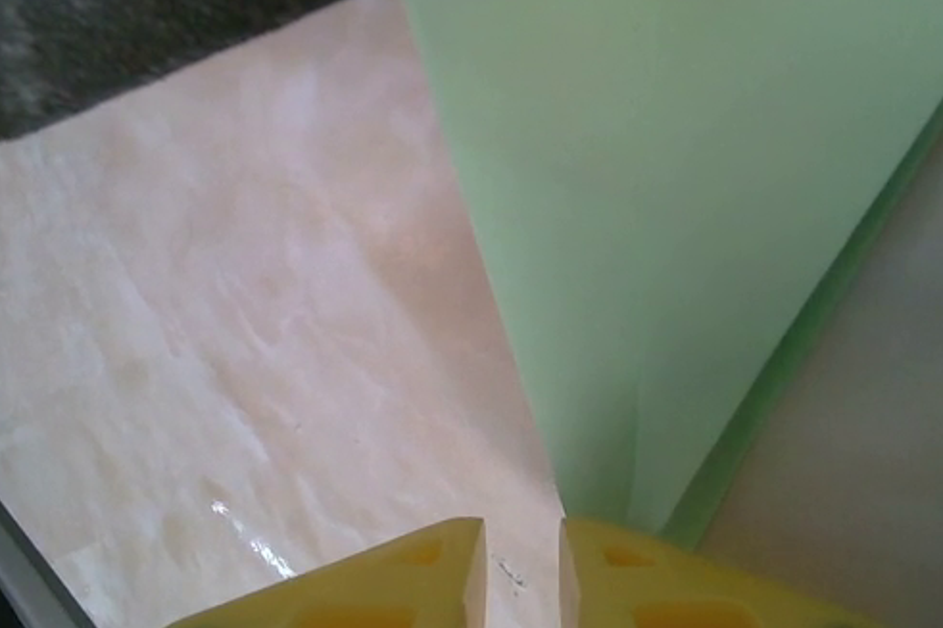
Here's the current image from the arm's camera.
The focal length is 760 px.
How far past the fingertips, in the pointing direction, is the green paper at pixel [684, 72]? I need it in inches. Just the number.
Answer: 0.6
What is the lateral distance, with direction, from the gripper tips to the green paper at pixel [684, 72]? I need it in inches. Just the number. Use signs: + is left.
Answer: -0.7
How far is the green paper at pixel [684, 72] from the tool's pointing line, up or down, in the wrist camera image? I need it in inches. Just the number. Count down as positive.
Answer: -2.2
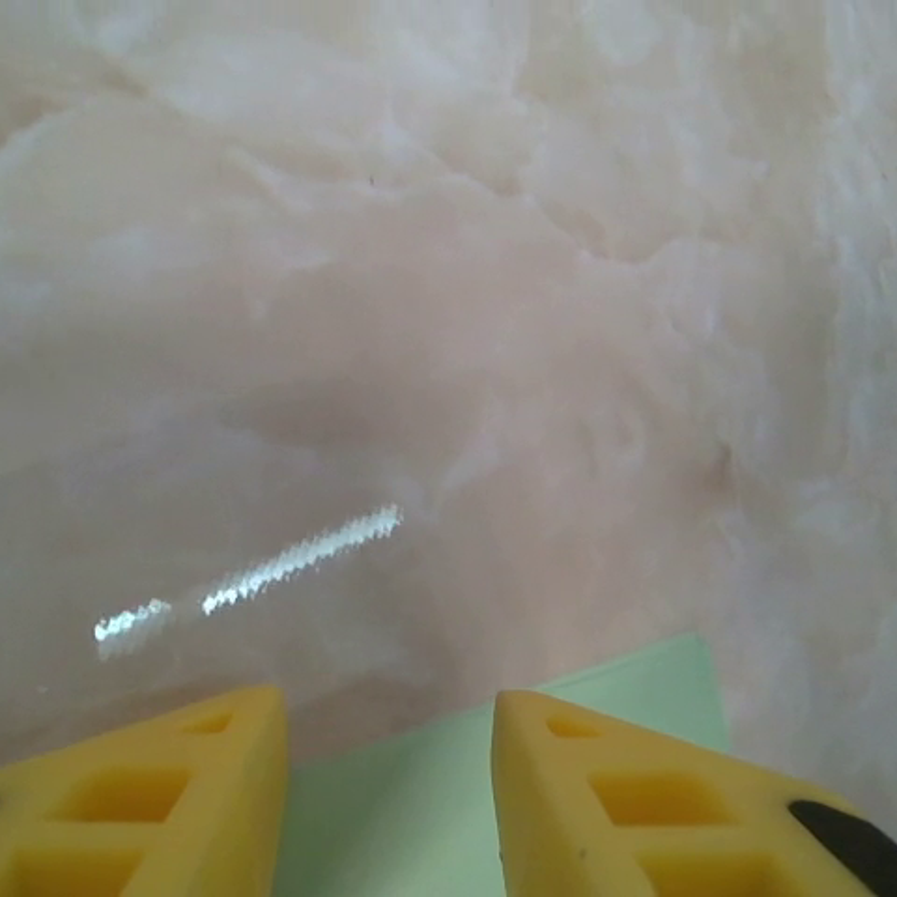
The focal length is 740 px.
How far is the green paper sheet at pixel [389, 821] from the tool's pointing line, up or down, in the wrist camera image? I need it in inches. Just the number. Count down as positive.
Answer: 0.8
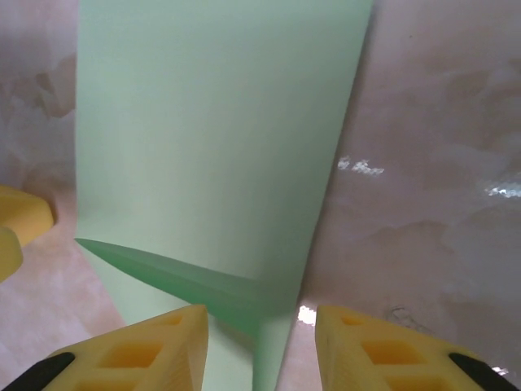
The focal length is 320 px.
How far is the paper at pixel [212, 102] from the tool's pointing line, up or down, in the wrist camera image? I need it in inches. Just the number. Use signs: + is down.
Answer: -2.1
